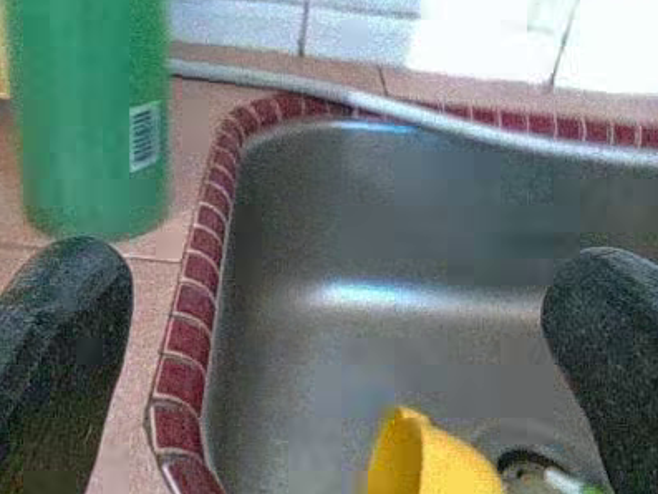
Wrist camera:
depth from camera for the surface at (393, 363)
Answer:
18.0 in.
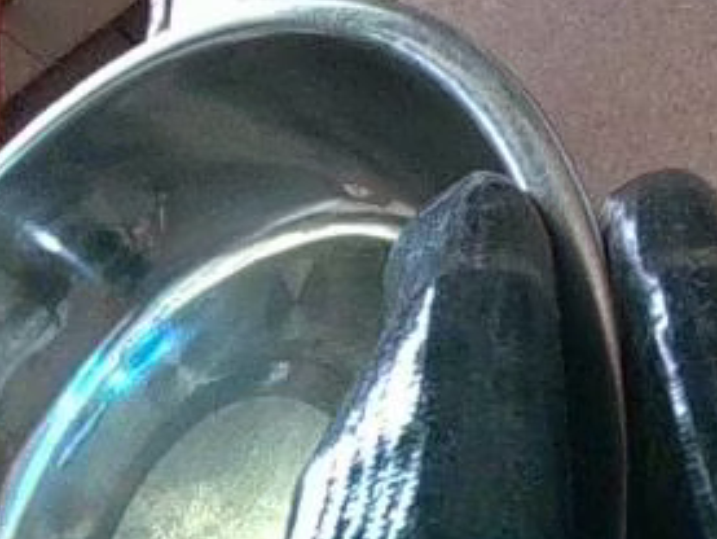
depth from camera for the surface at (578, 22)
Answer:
6.1 in.
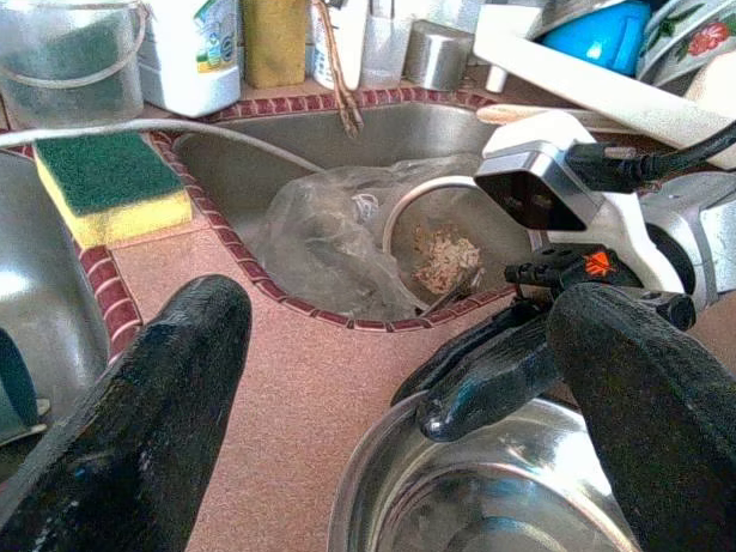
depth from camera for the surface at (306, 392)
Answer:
8.5 in.
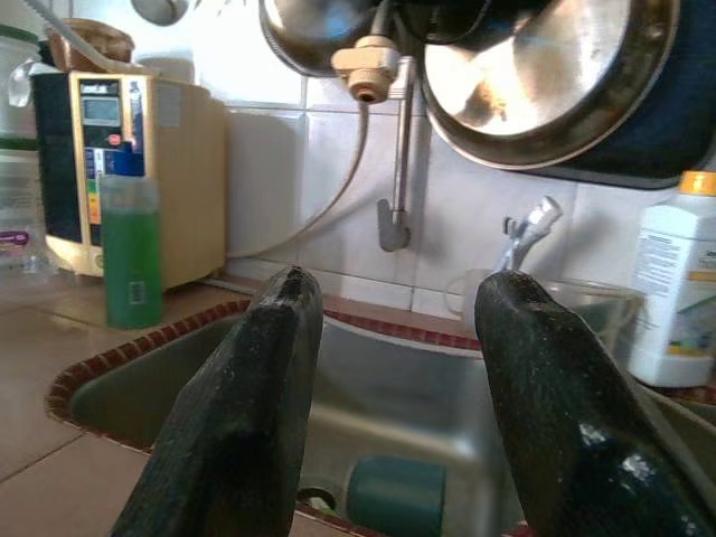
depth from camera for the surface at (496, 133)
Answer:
19.7 in.
